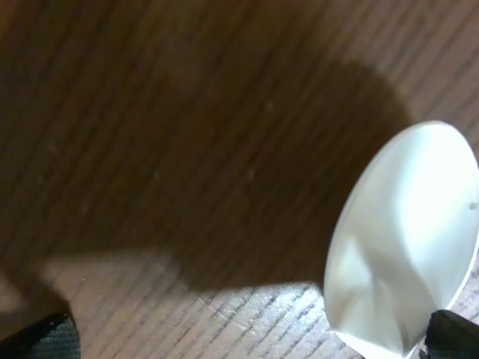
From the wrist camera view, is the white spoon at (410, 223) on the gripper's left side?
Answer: no
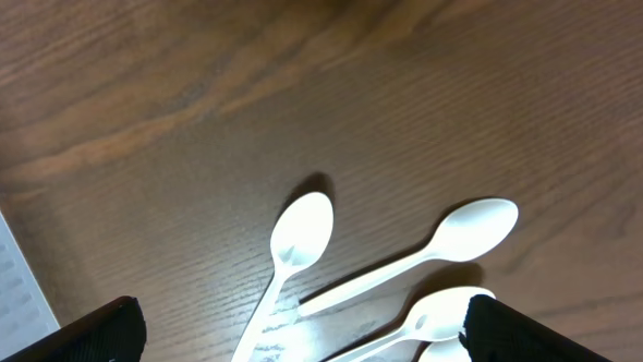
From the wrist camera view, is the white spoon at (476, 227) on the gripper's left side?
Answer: no
